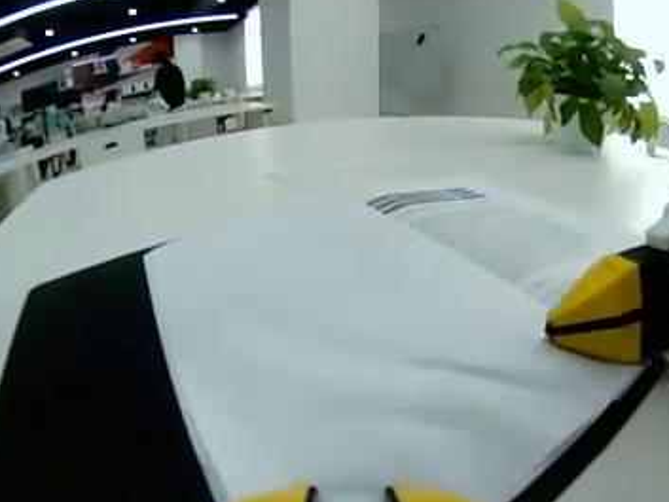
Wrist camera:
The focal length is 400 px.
lens-to-blank page at (x=313, y=330) distance: 7.7in.
depth separation point (x=364, y=474) to point (x=218, y=205): 11.6in.
Euclidean point (x=427, y=482)–the blank page at (x=313, y=330): 3.9in.
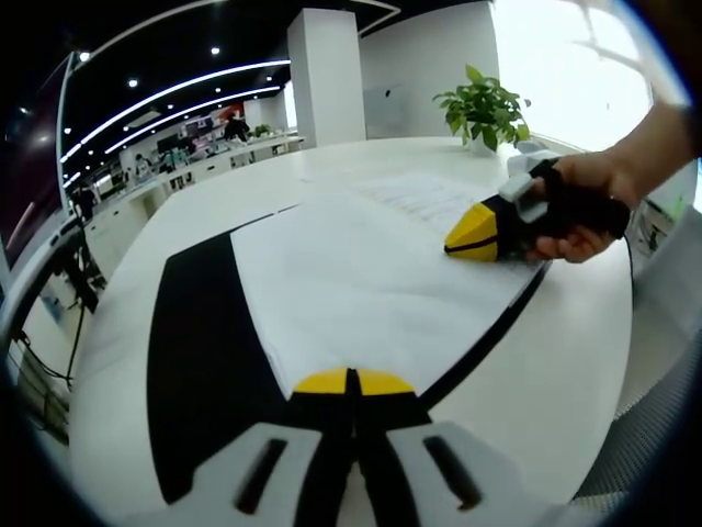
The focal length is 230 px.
lens-to-point (x=501, y=153) distance: 31.5in.
depth separation point (x=167, y=328) to the potted plant at (x=483, y=109): 17.8in.
Euclidean point (x=392, y=120)–the potted plant at (x=483, y=109): 109.1in.
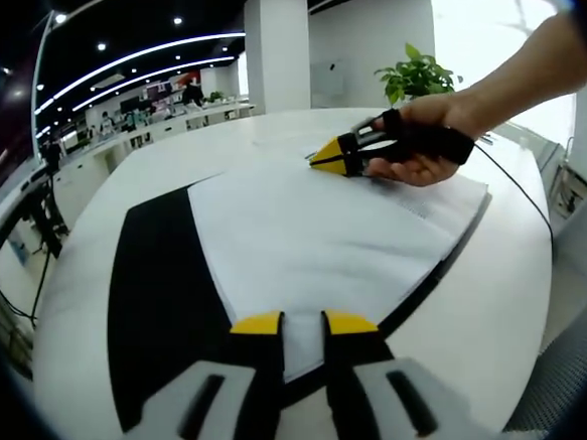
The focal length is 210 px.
lens-to-page at (x=311, y=237) distance: 7.2in.
Euclidean the page at (x=311, y=237)–point (x=186, y=183): 9.7in.
